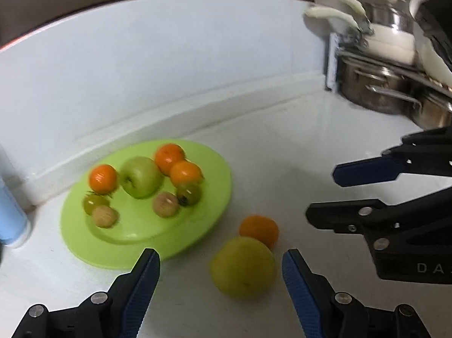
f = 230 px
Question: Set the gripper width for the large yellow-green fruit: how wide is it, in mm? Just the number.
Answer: 48

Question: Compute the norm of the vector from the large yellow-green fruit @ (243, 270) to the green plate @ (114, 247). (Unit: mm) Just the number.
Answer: 136

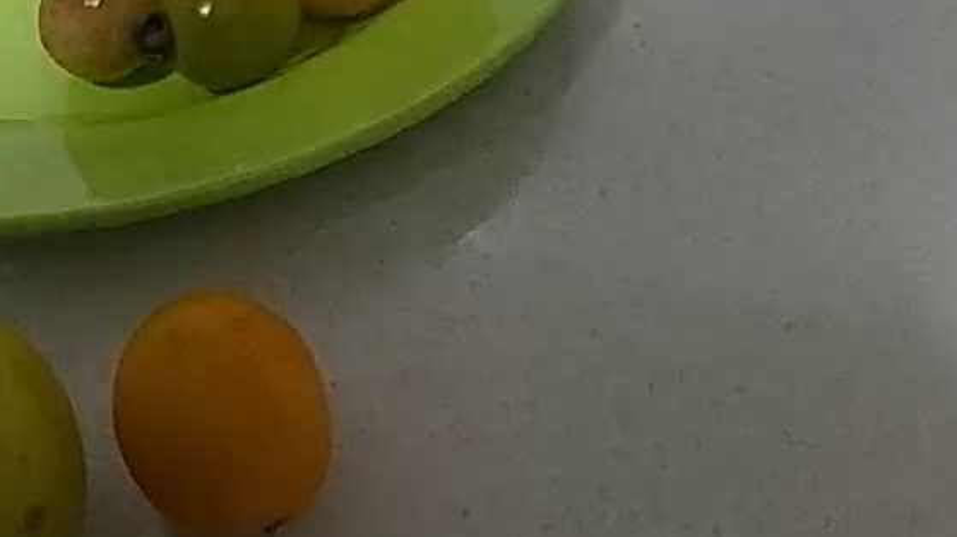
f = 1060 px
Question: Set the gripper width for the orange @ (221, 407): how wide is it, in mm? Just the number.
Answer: 31

